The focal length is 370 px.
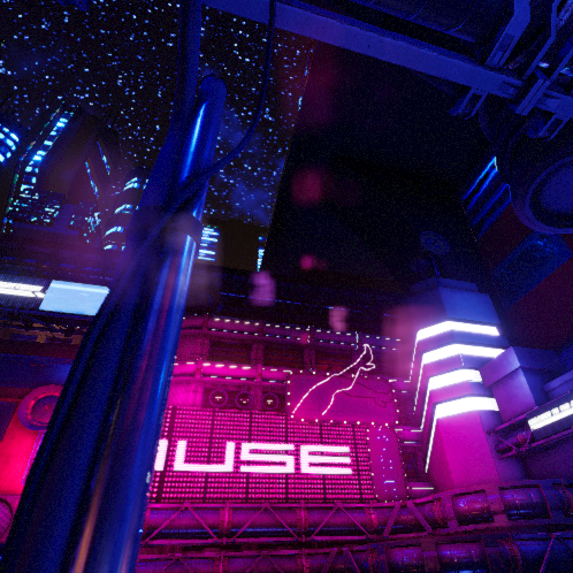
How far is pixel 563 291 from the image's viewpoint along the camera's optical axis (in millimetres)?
31573

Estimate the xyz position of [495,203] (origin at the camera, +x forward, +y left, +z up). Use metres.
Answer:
(42.47, -24.56, 9.68)

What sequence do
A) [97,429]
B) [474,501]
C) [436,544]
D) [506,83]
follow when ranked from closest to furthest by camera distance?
1. [97,429]
2. [506,83]
3. [436,544]
4. [474,501]

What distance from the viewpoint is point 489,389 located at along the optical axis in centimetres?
2973

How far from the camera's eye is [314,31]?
11.5 ft

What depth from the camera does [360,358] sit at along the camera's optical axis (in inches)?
1420

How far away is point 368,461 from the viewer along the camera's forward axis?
2818 cm

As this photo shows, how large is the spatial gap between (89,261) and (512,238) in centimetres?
4626

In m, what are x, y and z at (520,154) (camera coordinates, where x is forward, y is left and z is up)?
(21.22, -13.71, 7.64)

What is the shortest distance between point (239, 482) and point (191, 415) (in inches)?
237

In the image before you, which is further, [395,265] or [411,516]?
[395,265]

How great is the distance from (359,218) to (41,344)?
4367 centimetres

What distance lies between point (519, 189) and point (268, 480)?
2460 centimetres

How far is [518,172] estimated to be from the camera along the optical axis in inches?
781

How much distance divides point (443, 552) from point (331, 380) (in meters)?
16.0

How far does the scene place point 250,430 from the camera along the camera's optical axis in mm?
27819

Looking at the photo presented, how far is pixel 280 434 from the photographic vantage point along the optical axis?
28.1 meters

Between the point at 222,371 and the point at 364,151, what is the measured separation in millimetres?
40108

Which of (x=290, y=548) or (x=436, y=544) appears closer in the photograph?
(x=436, y=544)

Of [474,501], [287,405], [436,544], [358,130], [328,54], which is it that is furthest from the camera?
[358,130]

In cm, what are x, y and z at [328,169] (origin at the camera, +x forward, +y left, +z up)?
(5787, -667, 1792)

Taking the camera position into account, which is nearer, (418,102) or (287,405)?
(287,405)

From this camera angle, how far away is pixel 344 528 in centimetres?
2398
